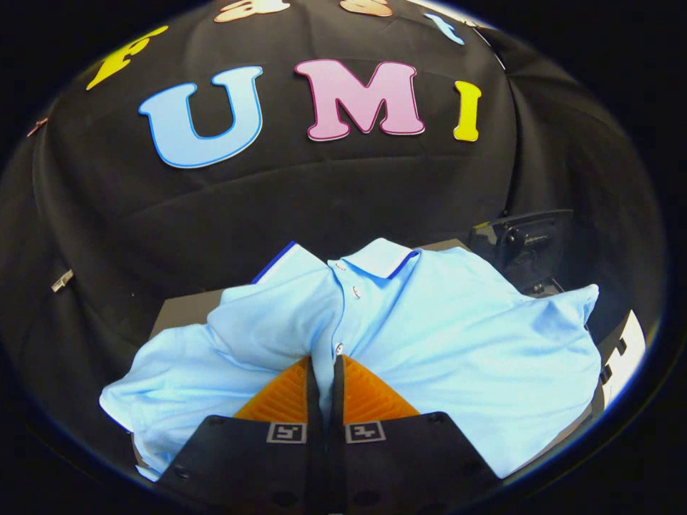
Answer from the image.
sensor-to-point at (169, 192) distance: 45.6 centimeters
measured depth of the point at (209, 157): 45.4 centimeters
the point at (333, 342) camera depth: 14.2 centimeters
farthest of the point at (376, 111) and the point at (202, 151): The point at (376, 111)
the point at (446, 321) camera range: 16.1 centimeters
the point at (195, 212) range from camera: 51.9 centimeters
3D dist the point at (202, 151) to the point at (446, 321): 60.9 centimeters
